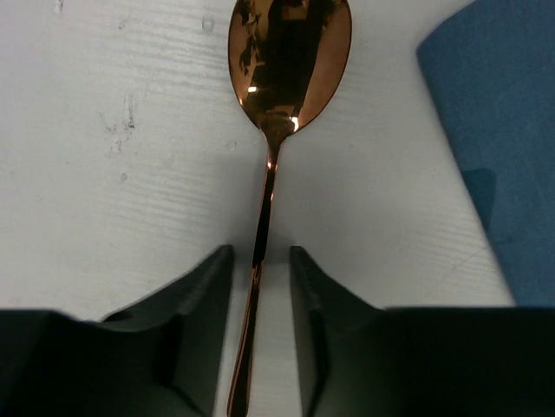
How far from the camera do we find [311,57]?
11.0cm

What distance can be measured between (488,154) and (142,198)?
0.461 feet

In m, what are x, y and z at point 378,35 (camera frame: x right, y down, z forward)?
(0.037, -0.063, 0.118)

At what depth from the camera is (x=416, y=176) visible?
0.137 metres

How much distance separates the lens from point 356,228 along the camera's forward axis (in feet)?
0.477

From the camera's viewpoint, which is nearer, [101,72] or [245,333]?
[101,72]

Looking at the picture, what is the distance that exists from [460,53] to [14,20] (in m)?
0.157

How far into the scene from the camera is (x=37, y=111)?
128 mm

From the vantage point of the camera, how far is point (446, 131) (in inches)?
5.13

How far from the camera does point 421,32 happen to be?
0.118 metres

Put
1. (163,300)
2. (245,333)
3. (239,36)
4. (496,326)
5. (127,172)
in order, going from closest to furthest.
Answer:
1. (496,326)
2. (163,300)
3. (239,36)
4. (127,172)
5. (245,333)

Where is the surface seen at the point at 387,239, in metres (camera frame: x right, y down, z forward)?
(0.049, 0.011, 0.147)

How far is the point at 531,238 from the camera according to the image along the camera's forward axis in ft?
0.477

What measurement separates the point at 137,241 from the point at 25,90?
70mm

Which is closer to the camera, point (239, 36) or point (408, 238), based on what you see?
point (239, 36)

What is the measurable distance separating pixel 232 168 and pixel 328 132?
0.131 feet

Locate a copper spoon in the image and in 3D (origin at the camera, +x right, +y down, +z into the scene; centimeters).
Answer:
(290, 52), at (0.6, -5.2, 10.9)

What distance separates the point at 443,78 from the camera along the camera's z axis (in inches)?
4.82
